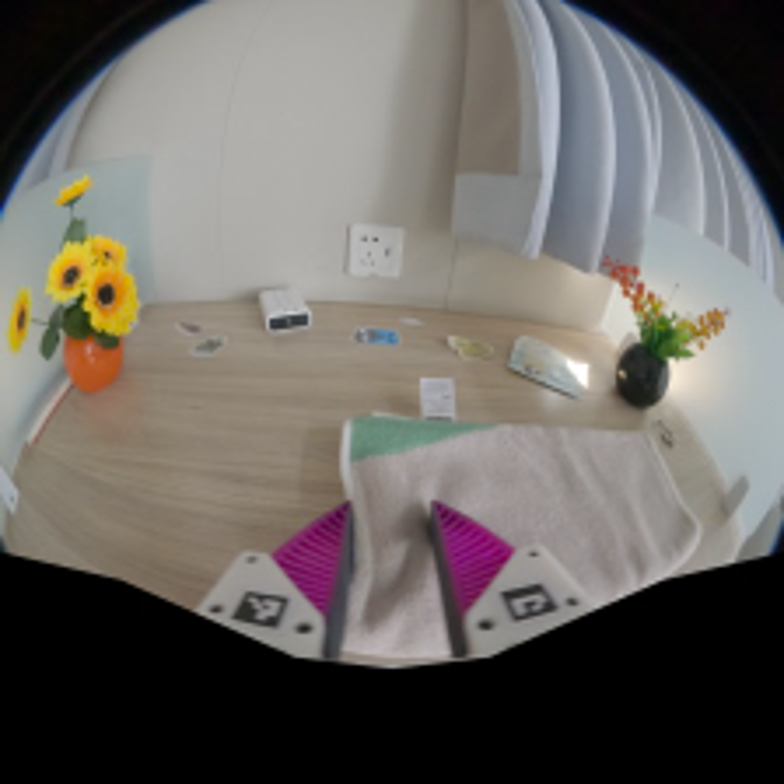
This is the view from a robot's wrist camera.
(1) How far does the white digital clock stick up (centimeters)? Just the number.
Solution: 2.7
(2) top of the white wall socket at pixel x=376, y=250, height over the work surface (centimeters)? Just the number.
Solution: 13.4
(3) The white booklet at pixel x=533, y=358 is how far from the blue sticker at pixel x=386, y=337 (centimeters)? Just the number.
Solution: 21.8
